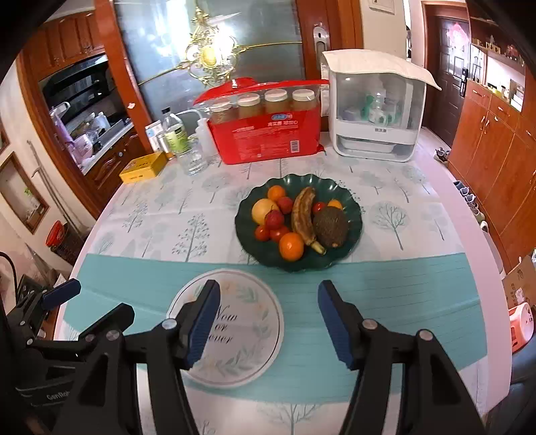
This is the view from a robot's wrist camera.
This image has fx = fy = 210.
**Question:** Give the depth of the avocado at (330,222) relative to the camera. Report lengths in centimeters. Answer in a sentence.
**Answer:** The range from the camera to the avocado at (330,222) is 32.1 centimeters.

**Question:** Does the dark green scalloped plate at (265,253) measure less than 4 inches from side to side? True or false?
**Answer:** False.

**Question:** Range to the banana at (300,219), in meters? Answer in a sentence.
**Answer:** The banana at (300,219) has a depth from the camera of 0.349 meters.

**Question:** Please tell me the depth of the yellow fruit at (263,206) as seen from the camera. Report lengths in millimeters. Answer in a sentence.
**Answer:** In camera coordinates, the yellow fruit at (263,206) has a depth of 371 millimeters.

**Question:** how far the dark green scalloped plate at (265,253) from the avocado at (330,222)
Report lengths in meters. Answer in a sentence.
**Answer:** A straight line from the dark green scalloped plate at (265,253) to the avocado at (330,222) would be 0.121 meters long.

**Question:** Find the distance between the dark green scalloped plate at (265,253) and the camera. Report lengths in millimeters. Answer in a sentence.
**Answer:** The dark green scalloped plate at (265,253) lies at roughly 348 millimeters from the camera.

